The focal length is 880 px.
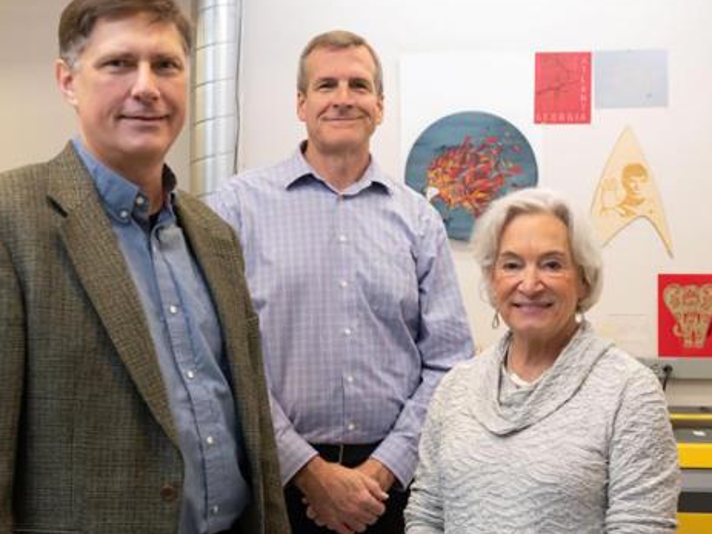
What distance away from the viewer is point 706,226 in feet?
8.32

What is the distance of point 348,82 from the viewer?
1.78m

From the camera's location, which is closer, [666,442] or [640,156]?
[666,442]

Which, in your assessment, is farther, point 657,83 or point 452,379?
point 657,83

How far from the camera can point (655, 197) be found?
2.54 metres

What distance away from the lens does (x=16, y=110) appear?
2771 mm

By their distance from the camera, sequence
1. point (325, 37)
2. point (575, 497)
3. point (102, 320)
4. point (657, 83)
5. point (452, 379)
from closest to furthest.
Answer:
point (102, 320), point (575, 497), point (452, 379), point (325, 37), point (657, 83)

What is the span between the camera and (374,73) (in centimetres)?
182

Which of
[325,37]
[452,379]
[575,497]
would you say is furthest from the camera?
[325,37]

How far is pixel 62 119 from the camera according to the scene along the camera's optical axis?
2765 millimetres

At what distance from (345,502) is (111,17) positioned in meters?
0.96

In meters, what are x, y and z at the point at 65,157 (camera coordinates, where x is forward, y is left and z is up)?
(1.17, 0.39, 0.15)

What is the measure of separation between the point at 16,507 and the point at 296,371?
0.75 metres

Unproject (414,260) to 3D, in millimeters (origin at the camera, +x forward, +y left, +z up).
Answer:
(1834, -122, 13)

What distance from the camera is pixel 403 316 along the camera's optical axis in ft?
5.86

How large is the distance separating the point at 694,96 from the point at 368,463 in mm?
1542

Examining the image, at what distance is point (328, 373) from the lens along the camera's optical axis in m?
1.72

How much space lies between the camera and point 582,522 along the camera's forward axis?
127 centimetres

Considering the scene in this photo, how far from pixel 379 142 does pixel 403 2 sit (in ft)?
1.36

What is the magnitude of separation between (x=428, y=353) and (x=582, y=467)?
1.86 ft

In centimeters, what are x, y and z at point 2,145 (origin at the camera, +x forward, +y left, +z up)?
(278, 112, 38)

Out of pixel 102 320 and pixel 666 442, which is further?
pixel 666 442

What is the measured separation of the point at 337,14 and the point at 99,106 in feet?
5.23
